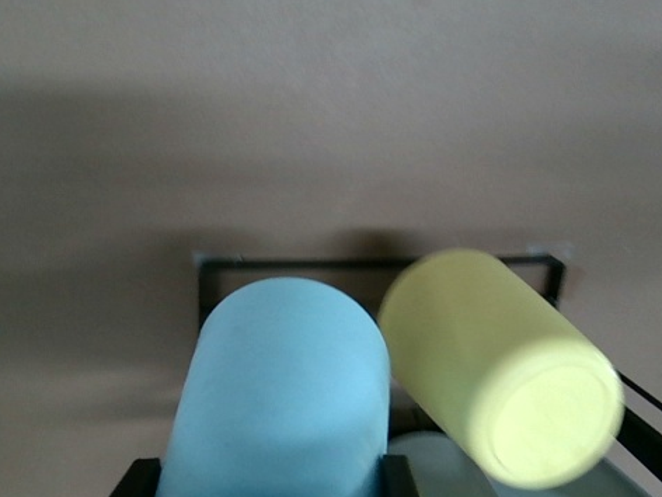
Question: Report the depth value at the surface at (x=543, y=430).
[A] 9.2 centimeters
[B] 4.3 centimeters
[C] 20.0 centimeters
[D] 43.3 centimeters
Answer: [C] 20.0 centimeters

Question: Of the two, the surface at (x=145, y=138) and the surface at (x=624, y=383), which is closest to the camera?
[A] the surface at (x=624, y=383)
[B] the surface at (x=145, y=138)
Answer: [B] the surface at (x=145, y=138)

Question: what depth is the surface at (x=644, y=449) at
[A] 18.6 centimeters
[B] 38.2 centimeters
[C] 54.8 centimeters
[D] 26.7 centimeters
Answer: [D] 26.7 centimeters

Question: How far do you reckon the surface at (x=581, y=79) is from the surface at (x=644, y=449)?
[A] 20.6 centimeters
[B] 33.1 centimeters
Answer: [A] 20.6 centimeters

Question: Find the depth of the surface at (x=581, y=79).
[A] 32.6 centimeters
[B] 109.8 centimeters
[C] 59.8 centimeters
Answer: [A] 32.6 centimeters

Question: Camera distance of the surface at (x=464, y=173)?
[A] 32.9 centimeters
[B] 15.4 centimeters
[C] 7.2 centimeters
Answer: [A] 32.9 centimeters

Question: Depth to the surface at (x=117, y=353), please.
[A] 31.5 centimeters
[B] 16.2 centimeters
Answer: [A] 31.5 centimeters

